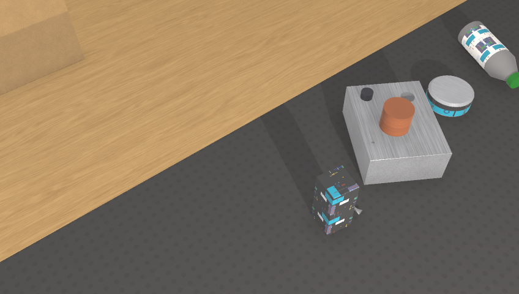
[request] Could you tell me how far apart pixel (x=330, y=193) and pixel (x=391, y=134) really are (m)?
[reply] Approx. 0.19 m
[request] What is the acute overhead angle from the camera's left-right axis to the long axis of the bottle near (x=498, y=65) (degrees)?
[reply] Approx. 72°
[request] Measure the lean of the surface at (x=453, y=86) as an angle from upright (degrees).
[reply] Approx. 90°
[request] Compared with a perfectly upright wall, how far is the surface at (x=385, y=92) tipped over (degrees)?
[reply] Approx. 90°
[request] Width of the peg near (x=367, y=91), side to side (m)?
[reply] Approx. 0.02 m
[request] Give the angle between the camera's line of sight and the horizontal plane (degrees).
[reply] Approx. 50°
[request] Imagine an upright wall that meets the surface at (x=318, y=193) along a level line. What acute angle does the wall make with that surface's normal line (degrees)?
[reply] Approx. 90°
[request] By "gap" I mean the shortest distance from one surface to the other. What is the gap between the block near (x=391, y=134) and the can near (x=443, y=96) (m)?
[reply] Approx. 0.03 m
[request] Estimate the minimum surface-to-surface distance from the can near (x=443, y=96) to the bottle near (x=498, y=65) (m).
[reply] Approx. 0.07 m
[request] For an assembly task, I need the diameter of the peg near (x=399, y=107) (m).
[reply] Approx. 0.05 m
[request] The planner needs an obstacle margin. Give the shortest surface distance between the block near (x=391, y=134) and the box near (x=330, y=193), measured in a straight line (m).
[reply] Approx. 0.07 m
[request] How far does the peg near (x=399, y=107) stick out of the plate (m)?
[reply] Approx. 0.04 m
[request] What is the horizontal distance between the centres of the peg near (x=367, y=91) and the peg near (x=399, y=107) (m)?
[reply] Approx. 0.08 m
